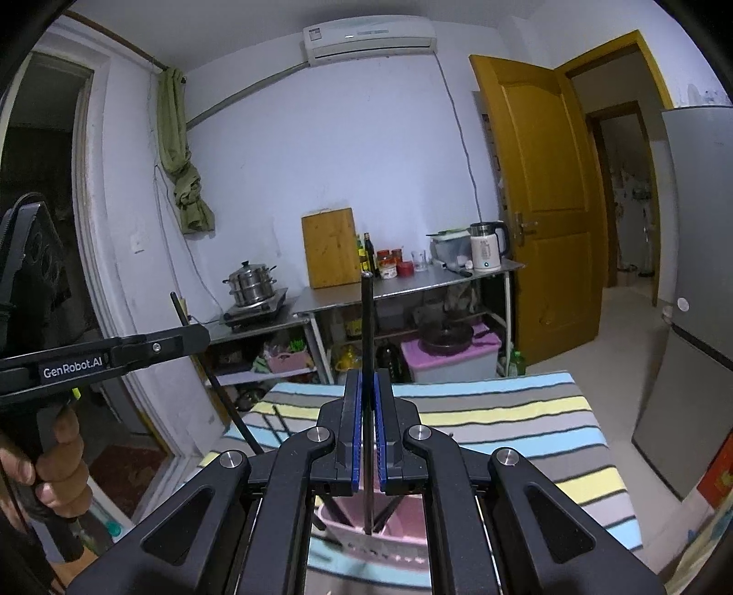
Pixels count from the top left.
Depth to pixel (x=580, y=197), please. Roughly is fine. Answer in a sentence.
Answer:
It's 1.3 m away.
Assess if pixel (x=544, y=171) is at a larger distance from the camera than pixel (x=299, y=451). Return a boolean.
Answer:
true
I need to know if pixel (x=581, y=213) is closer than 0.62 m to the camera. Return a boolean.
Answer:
false
